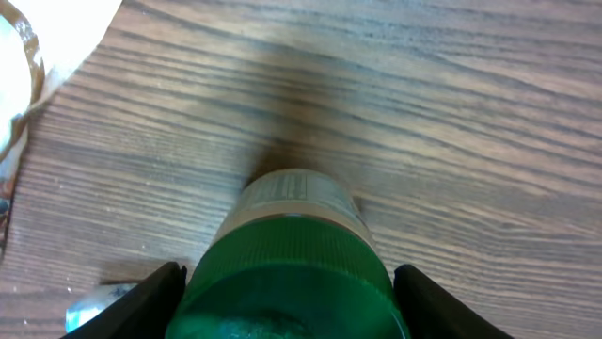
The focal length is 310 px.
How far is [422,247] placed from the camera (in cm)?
15.9

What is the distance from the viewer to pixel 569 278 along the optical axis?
0.523ft

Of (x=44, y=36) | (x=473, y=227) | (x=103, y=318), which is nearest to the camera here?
(x=103, y=318)

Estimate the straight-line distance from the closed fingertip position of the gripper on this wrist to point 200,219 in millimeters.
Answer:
84

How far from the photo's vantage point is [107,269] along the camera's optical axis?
17.1cm

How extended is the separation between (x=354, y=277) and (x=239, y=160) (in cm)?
9.8

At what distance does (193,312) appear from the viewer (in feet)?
0.218

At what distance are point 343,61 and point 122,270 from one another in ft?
0.536

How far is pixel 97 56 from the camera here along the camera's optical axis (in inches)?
5.55

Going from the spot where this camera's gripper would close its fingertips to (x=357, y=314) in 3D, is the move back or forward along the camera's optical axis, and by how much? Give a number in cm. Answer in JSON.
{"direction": "back", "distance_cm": 2.8}

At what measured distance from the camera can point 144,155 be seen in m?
0.153

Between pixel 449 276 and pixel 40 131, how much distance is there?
8.82 inches

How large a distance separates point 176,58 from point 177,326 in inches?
4.56

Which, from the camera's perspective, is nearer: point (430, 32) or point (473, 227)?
point (430, 32)

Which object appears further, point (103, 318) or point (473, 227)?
point (473, 227)

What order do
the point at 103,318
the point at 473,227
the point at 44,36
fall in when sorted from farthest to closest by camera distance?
1. the point at 473,227
2. the point at 44,36
3. the point at 103,318

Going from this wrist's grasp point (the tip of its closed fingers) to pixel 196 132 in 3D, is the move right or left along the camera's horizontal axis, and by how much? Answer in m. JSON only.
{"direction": "left", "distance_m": 0.050}

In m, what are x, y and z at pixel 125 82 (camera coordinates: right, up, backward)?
(-0.082, 0.041, -0.144)

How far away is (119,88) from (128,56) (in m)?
0.016

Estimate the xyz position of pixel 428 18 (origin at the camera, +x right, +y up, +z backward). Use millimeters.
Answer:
(56, 65, -131)

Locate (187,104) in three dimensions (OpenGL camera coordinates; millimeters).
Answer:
(-53, 30, -145)

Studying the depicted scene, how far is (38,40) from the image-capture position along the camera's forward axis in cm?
12.8

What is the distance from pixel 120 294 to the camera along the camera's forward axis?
0.161 meters

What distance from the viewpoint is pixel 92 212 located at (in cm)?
16.2

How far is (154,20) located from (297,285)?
133 mm

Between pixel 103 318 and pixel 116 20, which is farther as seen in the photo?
pixel 116 20

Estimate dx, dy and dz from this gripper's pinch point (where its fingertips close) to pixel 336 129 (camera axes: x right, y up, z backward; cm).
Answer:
(1.8, 5.3, -5.0)
